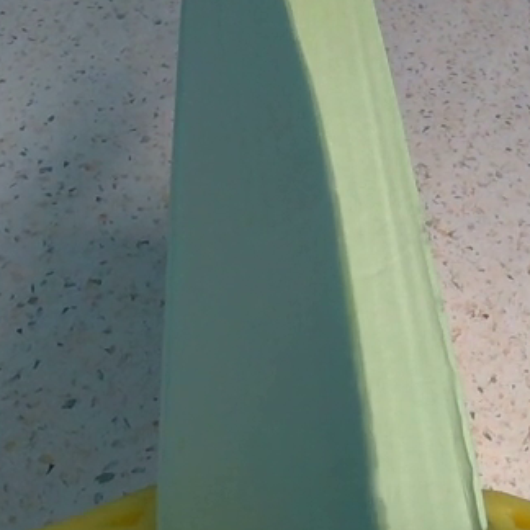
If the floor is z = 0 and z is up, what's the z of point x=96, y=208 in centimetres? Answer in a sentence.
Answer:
Its height is 0.0cm.
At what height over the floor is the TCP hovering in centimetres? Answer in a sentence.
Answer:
The tips are 9.3cm up.
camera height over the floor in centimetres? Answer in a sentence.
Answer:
The camera is at 18.9cm.
